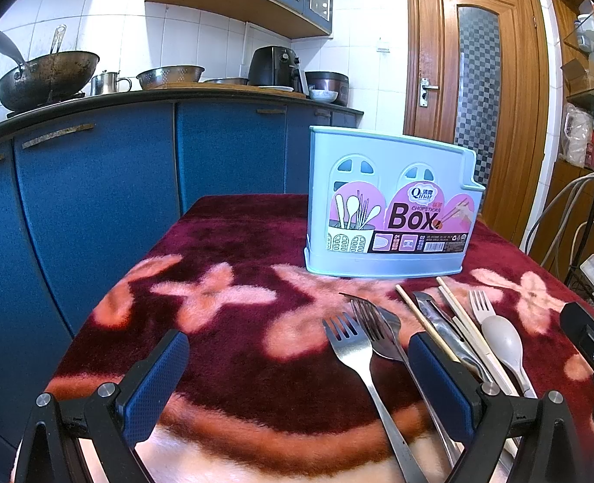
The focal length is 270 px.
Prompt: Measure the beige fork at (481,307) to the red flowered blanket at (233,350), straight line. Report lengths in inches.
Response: About 8.4 in

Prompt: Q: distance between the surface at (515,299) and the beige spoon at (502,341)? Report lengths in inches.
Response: About 4.2 in

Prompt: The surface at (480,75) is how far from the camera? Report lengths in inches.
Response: About 39.7 in

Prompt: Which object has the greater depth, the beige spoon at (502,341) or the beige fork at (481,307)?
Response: The beige fork

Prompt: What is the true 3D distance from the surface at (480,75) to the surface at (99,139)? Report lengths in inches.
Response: About 67.3 in

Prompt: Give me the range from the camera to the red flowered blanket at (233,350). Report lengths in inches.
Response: About 6.1 in

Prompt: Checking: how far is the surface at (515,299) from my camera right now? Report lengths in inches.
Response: About 8.3 in

